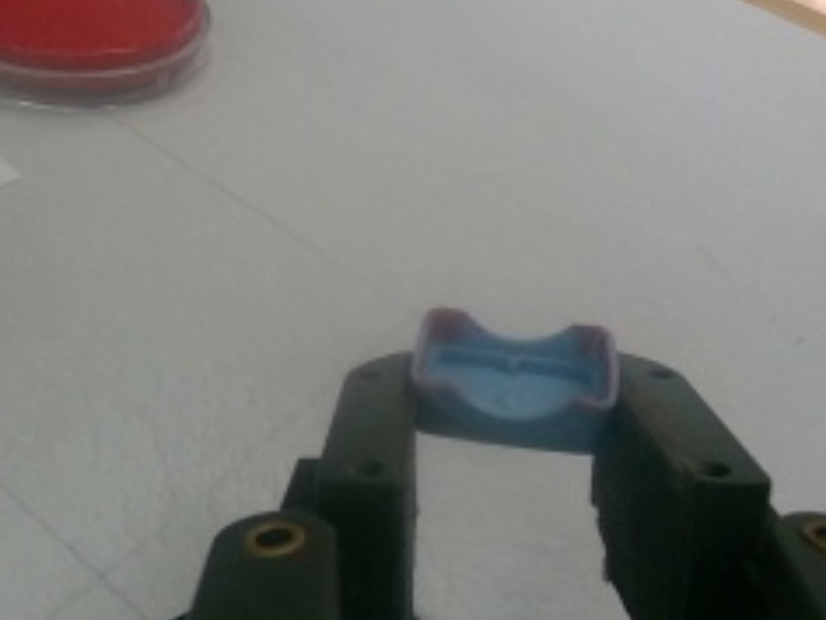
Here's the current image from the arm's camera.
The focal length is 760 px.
Operator: Depth estimate for the flexing blue plastic cap @ x=509, y=390, please. Give it in meters. A rough figure will do.
Robot: Around 0.08 metres.
Operator: How wide does the flexing blue plastic cap @ x=509, y=390 measure? Give it in meters. A rough figure will do.
Robot: Around 0.01 metres.
Operator: how long the flexing blue plastic cap @ x=509, y=390 in real life
Give it in meters. A rough figure will do.
Robot: Around 0.02 metres.
